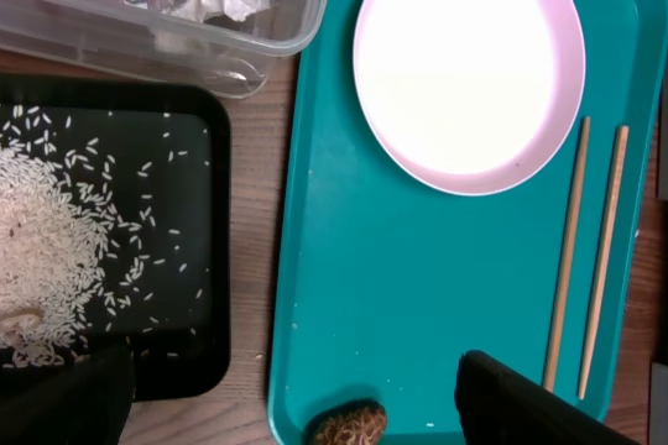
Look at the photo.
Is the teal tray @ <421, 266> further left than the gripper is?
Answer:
No.
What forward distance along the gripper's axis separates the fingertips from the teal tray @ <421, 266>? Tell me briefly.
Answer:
Roughly 0.195 metres ahead of the tips.
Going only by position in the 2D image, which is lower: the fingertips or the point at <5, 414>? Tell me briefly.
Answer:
The point at <5, 414> is lower in the 2D image.
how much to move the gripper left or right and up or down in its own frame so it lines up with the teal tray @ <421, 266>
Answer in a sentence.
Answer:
The gripper should go 0.097 metres to the right and 0.095 metres down.
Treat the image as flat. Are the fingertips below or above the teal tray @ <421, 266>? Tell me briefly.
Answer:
In the image, the fingertips are below the teal tray @ <421, 266>.
